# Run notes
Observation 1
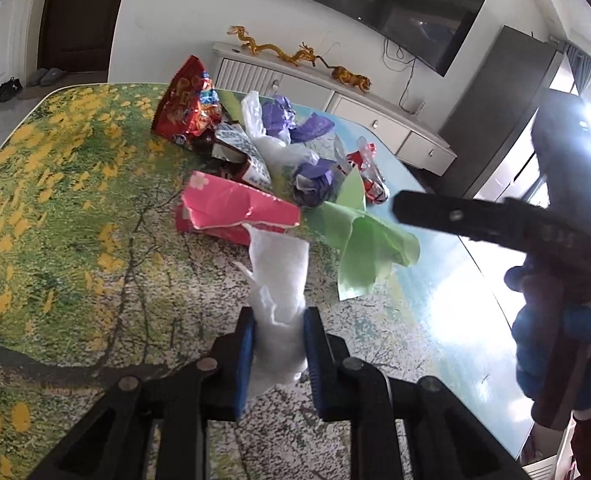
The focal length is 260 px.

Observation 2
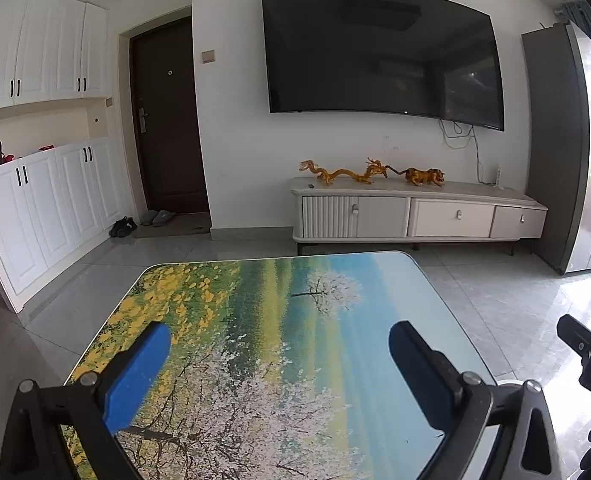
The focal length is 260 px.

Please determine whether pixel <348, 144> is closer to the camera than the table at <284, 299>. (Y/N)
N

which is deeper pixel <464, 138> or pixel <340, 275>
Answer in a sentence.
Of the pair pixel <464, 138> and pixel <340, 275>, the one farther out is pixel <464, 138>.

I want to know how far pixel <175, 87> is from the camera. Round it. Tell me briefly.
In this image, the depth of pixel <175, 87> is roughly 188cm.

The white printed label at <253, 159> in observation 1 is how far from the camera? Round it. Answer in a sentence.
Looking through the camera, the white printed label at <253, 159> in observation 1 is about 17cm away.

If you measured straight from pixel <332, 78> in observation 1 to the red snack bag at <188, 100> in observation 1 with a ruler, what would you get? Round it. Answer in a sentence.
Pixel <332, 78> in observation 1 and the red snack bag at <188, 100> in observation 1 sit about 132cm from each other.

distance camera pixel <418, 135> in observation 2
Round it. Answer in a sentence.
The estimated depth of pixel <418, 135> in observation 2 from the camera is 140cm.

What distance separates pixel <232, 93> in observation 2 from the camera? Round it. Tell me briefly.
Pixel <232, 93> in observation 2 appears at a camera distance of 138cm.

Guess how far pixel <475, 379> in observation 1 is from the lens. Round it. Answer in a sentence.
The estimated depth of pixel <475, 379> in observation 1 from the camera is 17cm.

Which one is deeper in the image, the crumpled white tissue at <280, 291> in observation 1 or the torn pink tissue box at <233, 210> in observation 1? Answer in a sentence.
Given the torn pink tissue box at <233, 210> in observation 1 and the crumpled white tissue at <280, 291> in observation 1, the farther one from the lens is the torn pink tissue box.

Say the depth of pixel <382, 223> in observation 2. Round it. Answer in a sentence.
Seen from the camera, pixel <382, 223> in observation 2 lies at a depth of 135cm.

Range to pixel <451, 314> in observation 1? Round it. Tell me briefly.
The depth of pixel <451, 314> in observation 1 is 21cm.

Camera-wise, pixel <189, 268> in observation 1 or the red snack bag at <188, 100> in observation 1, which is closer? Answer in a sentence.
Between the red snack bag at <188, 100> in observation 1 and pixel <189, 268> in observation 1, the nearer to the camera turns out to be pixel <189, 268> in observation 1.

